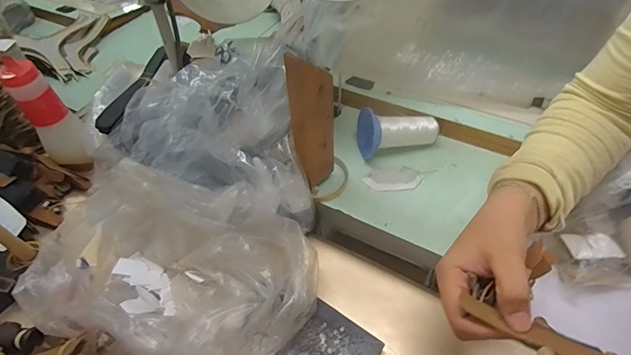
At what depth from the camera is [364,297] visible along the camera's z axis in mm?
457

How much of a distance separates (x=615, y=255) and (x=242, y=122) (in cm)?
41.9

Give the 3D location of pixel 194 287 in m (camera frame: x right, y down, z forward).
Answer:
(-0.136, 0.123, 0.422)

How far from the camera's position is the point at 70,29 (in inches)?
28.77

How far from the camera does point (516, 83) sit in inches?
21.01

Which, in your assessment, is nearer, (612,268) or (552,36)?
(612,268)

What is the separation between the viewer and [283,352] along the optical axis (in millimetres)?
387

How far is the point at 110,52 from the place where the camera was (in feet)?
2.590

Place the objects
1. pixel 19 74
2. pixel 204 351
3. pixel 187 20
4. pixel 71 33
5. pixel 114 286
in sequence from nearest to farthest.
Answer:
pixel 204 351 < pixel 114 286 < pixel 19 74 < pixel 71 33 < pixel 187 20

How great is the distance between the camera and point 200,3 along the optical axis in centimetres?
43.1

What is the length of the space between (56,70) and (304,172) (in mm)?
537

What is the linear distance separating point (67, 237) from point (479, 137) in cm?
57.1

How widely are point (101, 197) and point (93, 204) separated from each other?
0.016m

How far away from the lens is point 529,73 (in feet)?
1.753

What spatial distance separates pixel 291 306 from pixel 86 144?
1.390ft

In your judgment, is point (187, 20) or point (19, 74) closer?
point (19, 74)

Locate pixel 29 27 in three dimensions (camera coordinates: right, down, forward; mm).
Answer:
(-632, -332, 830)

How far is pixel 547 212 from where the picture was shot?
35.9 centimetres

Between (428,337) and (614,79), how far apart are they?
0.340 meters

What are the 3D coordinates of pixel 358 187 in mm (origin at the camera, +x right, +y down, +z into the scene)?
(59, 13, 520)

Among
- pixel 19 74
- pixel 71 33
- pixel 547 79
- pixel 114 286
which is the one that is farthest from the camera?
pixel 71 33

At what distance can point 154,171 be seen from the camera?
390 millimetres

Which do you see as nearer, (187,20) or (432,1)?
(432,1)
